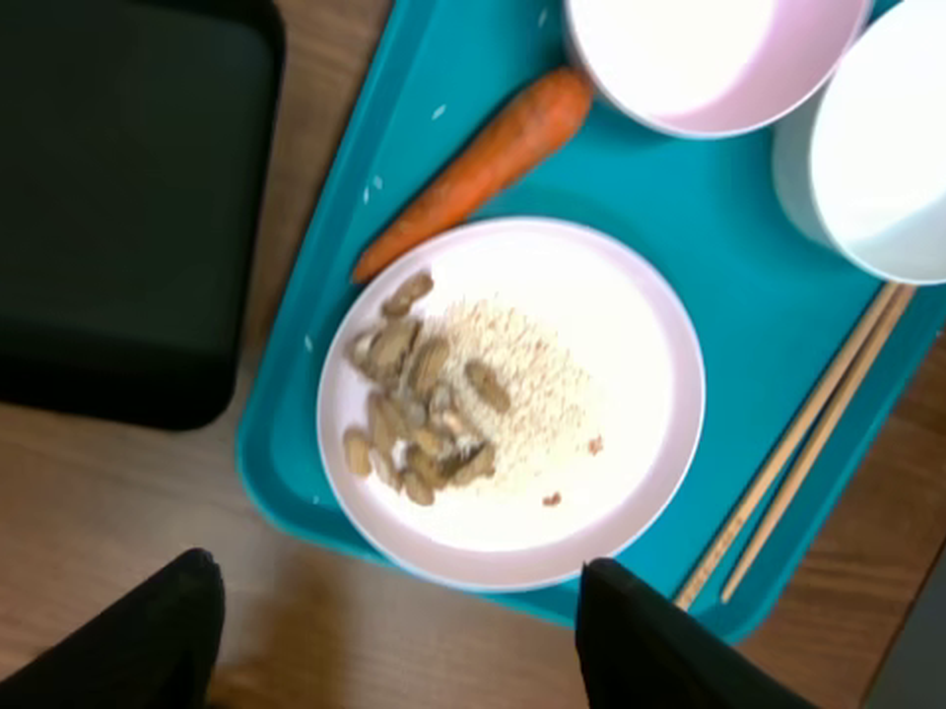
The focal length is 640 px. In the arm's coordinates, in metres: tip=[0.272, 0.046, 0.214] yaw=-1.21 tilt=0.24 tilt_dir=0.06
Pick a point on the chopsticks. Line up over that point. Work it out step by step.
Chopsticks: at (797, 438)
Where the gripper would land: (367, 326)
Error right in the picture ≈ 0.224 m
Error up in the picture ≈ -0.060 m
Picture right, in the arm's axes = (cos(yaw), sin(yaw)) = (cos(-1.21), sin(-1.21)) = (0.353, -0.936)
Picture up, in the arm's axes = (-sin(yaw), cos(yaw)) = (0.936, 0.353)
Move = error right * picture right + error up * picture up = 0.224 * (0.353, -0.936) + (-0.060) * (0.936, 0.353) = (0.023, -0.231) m
New position = tip + move = (0.272, 0.046) + (0.023, -0.231) = (0.295, -0.185) m
Length of the move = sqrt(0.023^2 + (-0.231)^2) = 0.232 m
Lined up to begin with (within 0.02 m)? 0.232 >= 0.02, so no
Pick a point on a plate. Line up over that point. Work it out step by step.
Plate: at (635, 394)
Where the gripper would land: (367, 326)
Error right in the picture ≈ 0.133 m
Error up in the picture ≈ -0.035 m
Picture right, in the arm's axes = (cos(yaw), sin(yaw)) = (cos(-1.21), sin(-1.21)) = (0.353, -0.936)
Picture up, in the arm's axes = (-sin(yaw), cos(yaw)) = (0.936, 0.353)
Move = error right * picture right + error up * picture up = 0.133 * (0.353, -0.936) + (-0.035) * (0.936, 0.353) = (0.014, -0.137) m
New position = tip + move = (0.272, 0.046) + (0.014, -0.137) = (0.286, -0.091) m
Length of the move = sqrt(0.014^2 + (-0.137)^2) = 0.138 m
Lined up to begin with (within 0.02 m)? 0.138 >= 0.02, so no
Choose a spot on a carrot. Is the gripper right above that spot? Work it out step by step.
Carrot: at (473, 168)
Where the gripper would land: (367, 326)
Error right in the picture ≈ 0.045 m
Error up in the picture ≈ 0.071 m
Picture right, in the arm's axes = (cos(yaw), sin(yaw)) = (cos(-1.21), sin(-1.21)) = (0.353, -0.936)
Picture up, in the arm's axes = (-sin(yaw), cos(yaw)) = (0.936, 0.353)
Move = error right * picture right + error up * picture up = 0.045 * (0.353, -0.936) + 0.071 * (0.936, 0.353) = (0.082, -0.017) m
New position = tip + move = (0.272, 0.046) + (0.082, -0.017) = (0.354, 0.029) m
Length of the move = sqrt(0.082^2 + (-0.017)^2) = 0.084 m
Lined up (within 0.02 m)? 0.084 >= 0.02, so no
